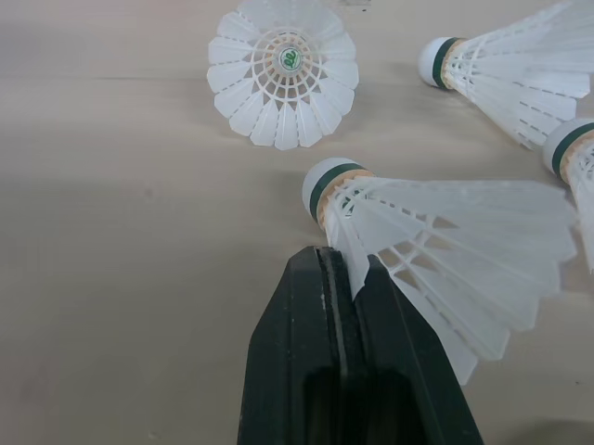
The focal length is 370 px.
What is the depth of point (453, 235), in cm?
11.1
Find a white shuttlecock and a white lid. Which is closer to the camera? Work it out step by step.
White shuttlecock: pixel (283, 73), depth ≈ 16.8 cm
White lid: pixel (430, 51), depth ≈ 20.6 cm
Comparison: 16.8 < 20.6
Closer: white shuttlecock
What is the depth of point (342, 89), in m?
0.168
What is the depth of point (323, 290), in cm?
6.9
